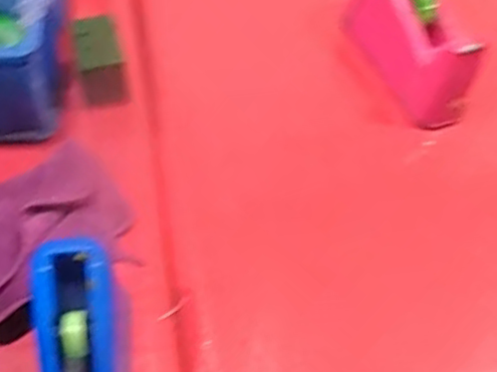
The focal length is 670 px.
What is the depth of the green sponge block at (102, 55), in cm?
76.7
